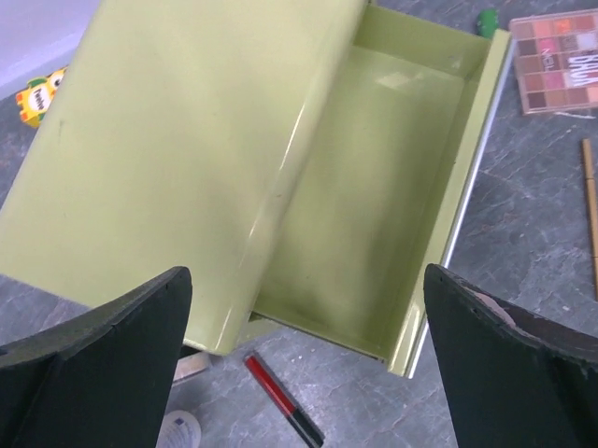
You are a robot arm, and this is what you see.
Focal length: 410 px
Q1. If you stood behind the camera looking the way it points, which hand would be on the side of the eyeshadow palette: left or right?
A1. right

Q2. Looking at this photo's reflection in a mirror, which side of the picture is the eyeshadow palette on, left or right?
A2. left

